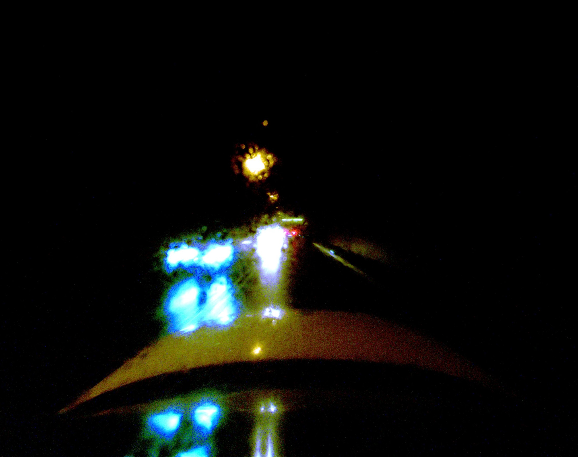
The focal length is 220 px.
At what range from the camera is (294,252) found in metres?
77.0

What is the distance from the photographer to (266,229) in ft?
116

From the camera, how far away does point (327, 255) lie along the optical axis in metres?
12.3

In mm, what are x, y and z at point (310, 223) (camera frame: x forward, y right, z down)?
(77108, 6056, -1320)

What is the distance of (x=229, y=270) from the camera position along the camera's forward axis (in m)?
9.80

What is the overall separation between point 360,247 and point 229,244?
21.4ft

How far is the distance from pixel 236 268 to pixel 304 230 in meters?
67.5

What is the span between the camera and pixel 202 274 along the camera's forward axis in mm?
9508

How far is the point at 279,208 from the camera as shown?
76.7 metres

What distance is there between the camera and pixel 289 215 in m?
77.1

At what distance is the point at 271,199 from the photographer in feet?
80.2

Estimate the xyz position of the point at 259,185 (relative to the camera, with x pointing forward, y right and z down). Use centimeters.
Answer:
(1741, -267, -334)

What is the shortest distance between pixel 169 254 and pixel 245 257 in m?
4.57

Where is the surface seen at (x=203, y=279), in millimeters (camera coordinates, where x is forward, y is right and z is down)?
(9493, -3910, 2241)

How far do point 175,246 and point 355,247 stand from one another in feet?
33.6

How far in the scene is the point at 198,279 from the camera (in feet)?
30.6
